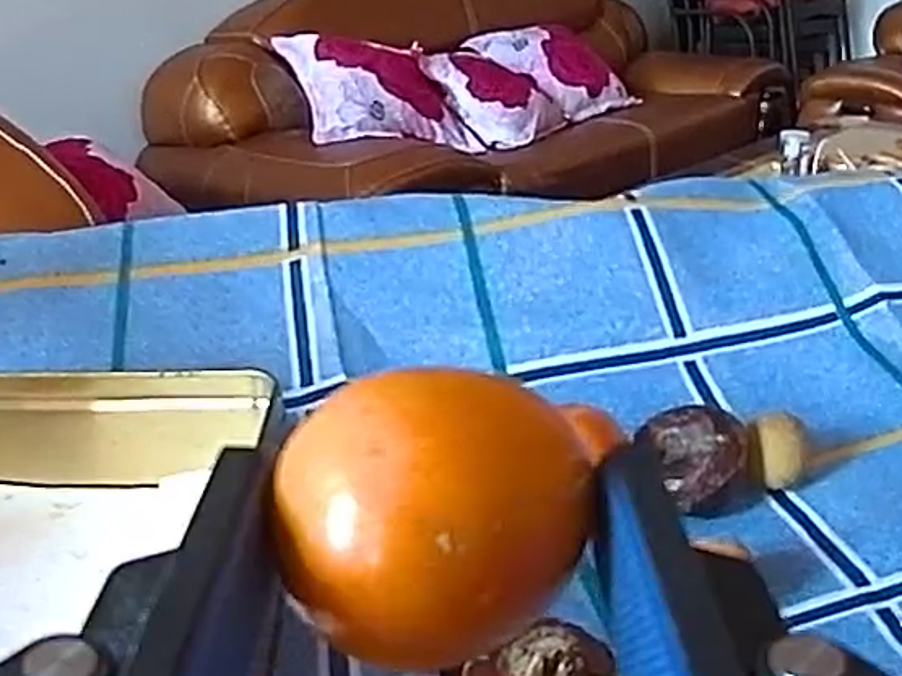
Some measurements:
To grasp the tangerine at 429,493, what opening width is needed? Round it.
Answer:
4 cm.
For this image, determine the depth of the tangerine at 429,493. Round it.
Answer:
10 cm.
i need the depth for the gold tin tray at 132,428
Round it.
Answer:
34 cm.
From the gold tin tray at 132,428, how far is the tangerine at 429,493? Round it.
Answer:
26 cm.
